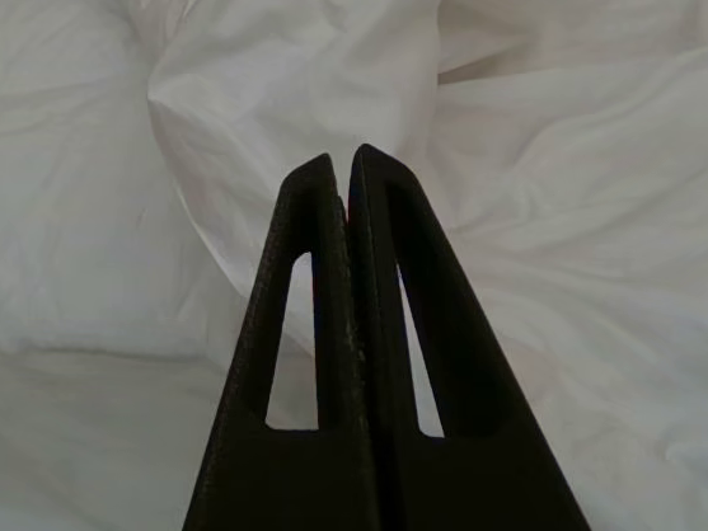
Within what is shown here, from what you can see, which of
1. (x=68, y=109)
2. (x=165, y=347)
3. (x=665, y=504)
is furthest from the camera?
(x=68, y=109)

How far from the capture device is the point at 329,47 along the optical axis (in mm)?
318

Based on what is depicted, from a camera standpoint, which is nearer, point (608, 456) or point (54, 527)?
point (608, 456)

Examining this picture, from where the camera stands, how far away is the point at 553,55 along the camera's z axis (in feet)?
1.736

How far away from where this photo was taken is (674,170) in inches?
17.44

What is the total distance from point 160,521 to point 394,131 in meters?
0.346

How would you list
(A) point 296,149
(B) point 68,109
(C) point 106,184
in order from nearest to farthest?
1. (A) point 296,149
2. (C) point 106,184
3. (B) point 68,109

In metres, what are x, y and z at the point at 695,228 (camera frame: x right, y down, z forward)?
(0.156, -0.018, 0.400)

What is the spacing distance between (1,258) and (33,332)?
0.159ft

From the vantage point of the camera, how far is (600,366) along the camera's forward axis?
0.378 metres

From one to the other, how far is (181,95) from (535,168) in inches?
8.61

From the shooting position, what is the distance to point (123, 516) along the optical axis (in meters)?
0.542

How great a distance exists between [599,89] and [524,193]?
9.4cm

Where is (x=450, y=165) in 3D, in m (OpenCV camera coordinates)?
(0.051, -0.055, 0.458)

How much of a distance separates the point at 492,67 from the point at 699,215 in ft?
0.557

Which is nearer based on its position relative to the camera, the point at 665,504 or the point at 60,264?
the point at 665,504

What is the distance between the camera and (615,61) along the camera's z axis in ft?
1.697

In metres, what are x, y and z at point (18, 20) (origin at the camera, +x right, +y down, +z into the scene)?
(-0.259, -0.188, 0.605)

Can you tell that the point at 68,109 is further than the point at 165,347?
Yes

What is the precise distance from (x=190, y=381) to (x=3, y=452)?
0.156 meters

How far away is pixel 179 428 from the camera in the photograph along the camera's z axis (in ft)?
1.610

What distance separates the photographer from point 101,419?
1.609 ft

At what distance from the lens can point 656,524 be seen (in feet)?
1.137
